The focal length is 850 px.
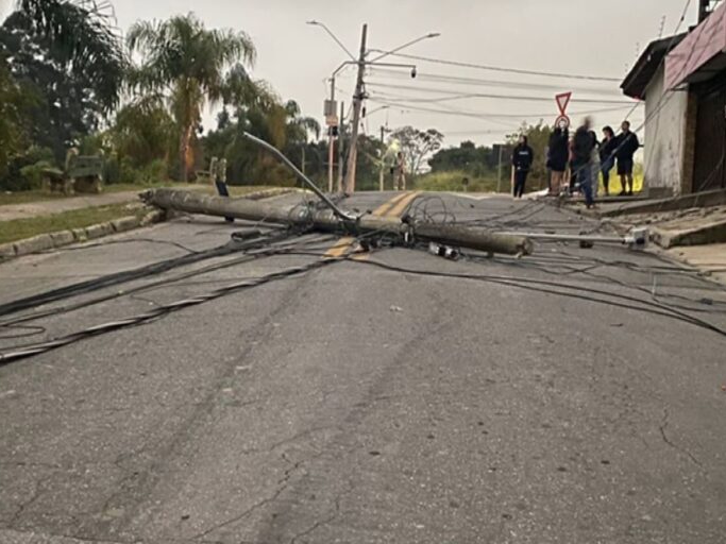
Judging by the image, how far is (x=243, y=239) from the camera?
10659mm

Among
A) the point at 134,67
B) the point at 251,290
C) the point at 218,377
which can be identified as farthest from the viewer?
the point at 134,67

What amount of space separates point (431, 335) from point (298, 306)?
4.29ft

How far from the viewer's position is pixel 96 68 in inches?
656

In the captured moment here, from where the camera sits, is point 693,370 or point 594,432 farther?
point 693,370

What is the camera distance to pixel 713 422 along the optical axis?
431 centimetres

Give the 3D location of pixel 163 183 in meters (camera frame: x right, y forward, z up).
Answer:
(-5.97, 25.35, 2.65)

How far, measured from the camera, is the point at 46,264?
9.60 m

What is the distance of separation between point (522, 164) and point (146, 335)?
18828 millimetres

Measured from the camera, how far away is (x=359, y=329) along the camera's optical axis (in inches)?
234

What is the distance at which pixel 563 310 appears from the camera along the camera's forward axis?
6864 mm

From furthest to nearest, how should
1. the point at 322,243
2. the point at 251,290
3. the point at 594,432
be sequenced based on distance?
the point at 322,243 → the point at 251,290 → the point at 594,432

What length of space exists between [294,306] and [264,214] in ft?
18.8

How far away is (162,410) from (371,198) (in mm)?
17601

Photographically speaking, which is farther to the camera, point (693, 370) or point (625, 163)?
point (625, 163)

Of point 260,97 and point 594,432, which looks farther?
point 260,97

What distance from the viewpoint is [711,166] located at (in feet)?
62.4

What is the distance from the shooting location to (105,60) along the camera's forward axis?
1667cm

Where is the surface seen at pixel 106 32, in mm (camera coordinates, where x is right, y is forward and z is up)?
(-5021, 16655, 4699)

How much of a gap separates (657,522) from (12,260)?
8.60 meters

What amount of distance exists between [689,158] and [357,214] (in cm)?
1195

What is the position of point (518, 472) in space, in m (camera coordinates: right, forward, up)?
(0.66, 3.60, -0.85)

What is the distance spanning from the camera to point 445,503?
3.30 metres
